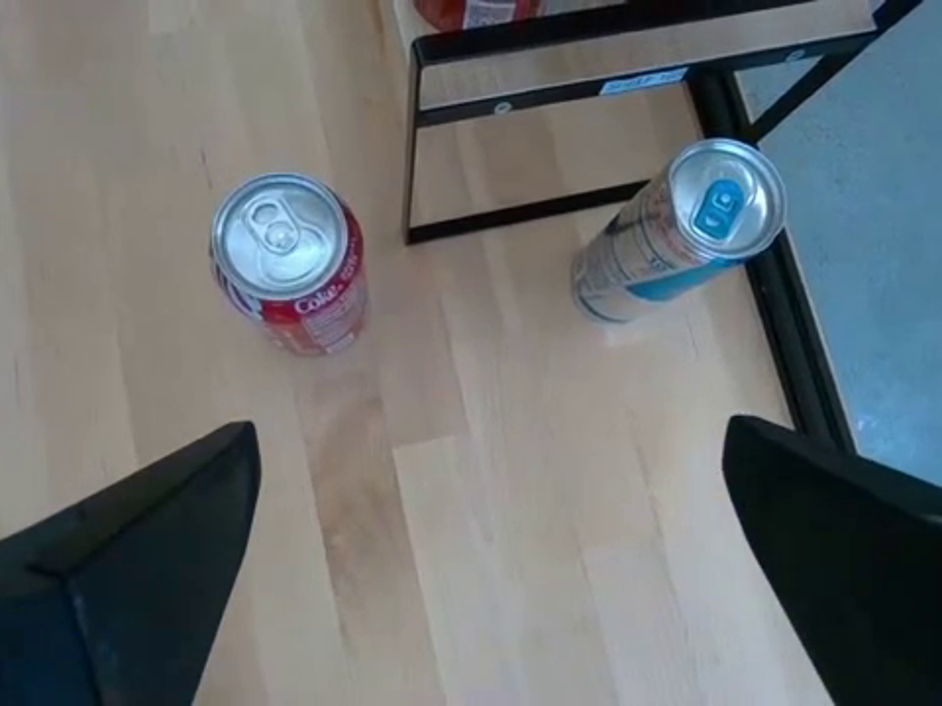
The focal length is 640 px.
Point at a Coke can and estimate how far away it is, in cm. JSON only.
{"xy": [287, 263], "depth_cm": 25.8}
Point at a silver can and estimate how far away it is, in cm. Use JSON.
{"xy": [680, 232], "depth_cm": 26.1}
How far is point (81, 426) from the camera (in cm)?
35.8
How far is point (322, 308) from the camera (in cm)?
26.8
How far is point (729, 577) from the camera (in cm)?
36.9
